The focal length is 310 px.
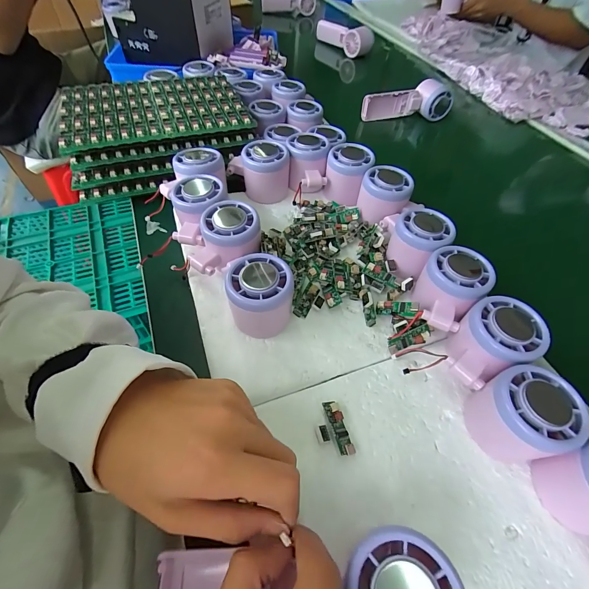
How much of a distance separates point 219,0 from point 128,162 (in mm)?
410

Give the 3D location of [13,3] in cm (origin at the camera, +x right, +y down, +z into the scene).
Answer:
(-56.5, -58.7, 63.4)

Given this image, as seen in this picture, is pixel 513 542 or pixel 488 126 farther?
pixel 488 126

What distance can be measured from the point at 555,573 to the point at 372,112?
62.2 centimetres

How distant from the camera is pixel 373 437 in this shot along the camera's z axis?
239 millimetres

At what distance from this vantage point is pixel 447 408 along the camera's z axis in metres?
0.255

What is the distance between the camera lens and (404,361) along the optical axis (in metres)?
0.280

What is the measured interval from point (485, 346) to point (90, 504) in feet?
1.126

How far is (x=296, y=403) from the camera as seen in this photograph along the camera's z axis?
254 millimetres

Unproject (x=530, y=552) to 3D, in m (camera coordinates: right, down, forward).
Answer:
(0.152, 0.166, 0.203)

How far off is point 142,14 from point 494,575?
0.837 m

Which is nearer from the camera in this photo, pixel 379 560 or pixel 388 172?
pixel 379 560

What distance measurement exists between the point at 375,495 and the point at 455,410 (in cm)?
9.5

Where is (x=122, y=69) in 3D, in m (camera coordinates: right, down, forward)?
(-0.301, -0.393, 0.548)

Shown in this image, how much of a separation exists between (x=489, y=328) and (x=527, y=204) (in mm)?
599

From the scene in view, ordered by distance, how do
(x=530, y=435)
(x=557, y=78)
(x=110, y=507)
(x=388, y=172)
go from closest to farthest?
1. (x=530, y=435)
2. (x=110, y=507)
3. (x=388, y=172)
4. (x=557, y=78)

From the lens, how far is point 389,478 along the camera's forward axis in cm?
22.2

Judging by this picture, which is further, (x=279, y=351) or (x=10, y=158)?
(x=10, y=158)

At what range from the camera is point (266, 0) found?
2.947 feet

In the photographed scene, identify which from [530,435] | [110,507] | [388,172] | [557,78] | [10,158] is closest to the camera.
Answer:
[530,435]

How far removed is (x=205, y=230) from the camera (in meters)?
0.289

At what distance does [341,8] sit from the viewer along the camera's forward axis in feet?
3.403

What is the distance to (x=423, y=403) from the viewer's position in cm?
25.7
